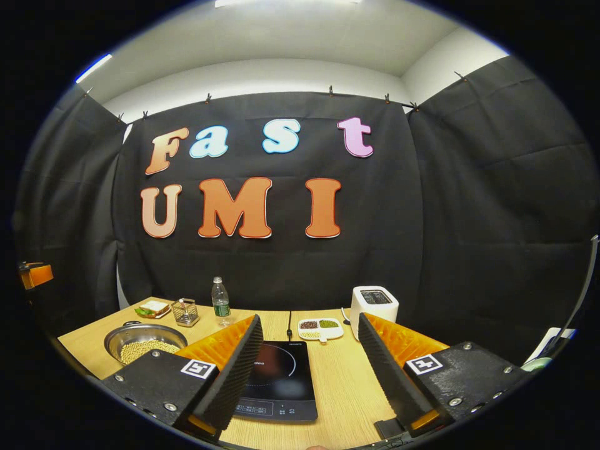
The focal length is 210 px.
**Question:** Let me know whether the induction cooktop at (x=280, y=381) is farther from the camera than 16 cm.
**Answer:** Yes.

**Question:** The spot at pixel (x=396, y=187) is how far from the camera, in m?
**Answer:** 0.975 m.

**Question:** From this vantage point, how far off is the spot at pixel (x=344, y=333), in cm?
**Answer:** 60.8 cm.

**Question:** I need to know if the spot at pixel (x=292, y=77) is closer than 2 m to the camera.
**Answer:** Yes.

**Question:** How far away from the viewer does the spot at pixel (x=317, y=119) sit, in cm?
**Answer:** 104.0 cm.

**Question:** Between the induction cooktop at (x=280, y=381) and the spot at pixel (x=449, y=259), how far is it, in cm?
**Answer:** 92.5 cm.

